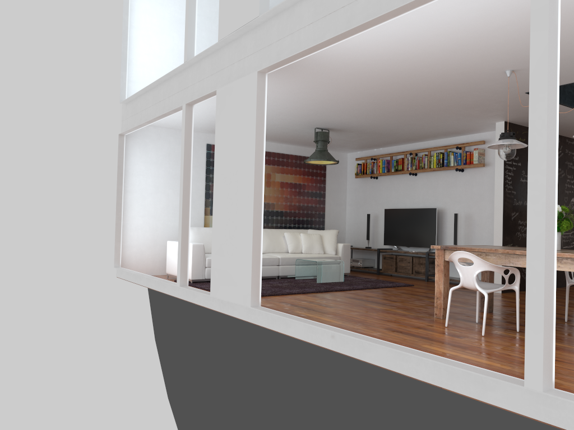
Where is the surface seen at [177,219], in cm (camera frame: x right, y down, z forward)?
(-188, 8, 858)

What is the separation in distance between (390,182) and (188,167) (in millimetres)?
5161

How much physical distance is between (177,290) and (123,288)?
12.1ft

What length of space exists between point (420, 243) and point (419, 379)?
20.1 feet

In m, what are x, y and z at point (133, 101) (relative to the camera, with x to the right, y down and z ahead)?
(-2.33, -1.72, 7.55)

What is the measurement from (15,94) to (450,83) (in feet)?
22.1

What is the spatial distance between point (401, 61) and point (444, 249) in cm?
191

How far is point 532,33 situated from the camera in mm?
2358

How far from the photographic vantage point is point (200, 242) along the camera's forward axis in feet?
25.8

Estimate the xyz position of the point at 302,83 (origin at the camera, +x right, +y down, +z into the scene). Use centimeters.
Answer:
(18, -149, 560)

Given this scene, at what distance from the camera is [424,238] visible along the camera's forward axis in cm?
881

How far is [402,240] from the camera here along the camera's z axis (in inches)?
363

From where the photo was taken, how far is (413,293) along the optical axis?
6.95 meters

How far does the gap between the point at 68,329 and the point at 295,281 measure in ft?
12.6

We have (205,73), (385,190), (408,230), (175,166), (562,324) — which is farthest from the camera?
(385,190)

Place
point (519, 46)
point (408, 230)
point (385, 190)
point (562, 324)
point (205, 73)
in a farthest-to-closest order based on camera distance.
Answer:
point (385, 190)
point (408, 230)
point (205, 73)
point (562, 324)
point (519, 46)

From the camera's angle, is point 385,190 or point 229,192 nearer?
point 229,192

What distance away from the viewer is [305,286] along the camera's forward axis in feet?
23.6

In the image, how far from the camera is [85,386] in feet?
25.6

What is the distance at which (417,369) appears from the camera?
2965mm

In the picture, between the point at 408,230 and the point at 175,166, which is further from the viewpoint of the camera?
the point at 408,230

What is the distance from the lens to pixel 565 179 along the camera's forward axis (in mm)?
8276

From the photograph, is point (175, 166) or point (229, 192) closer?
point (229, 192)
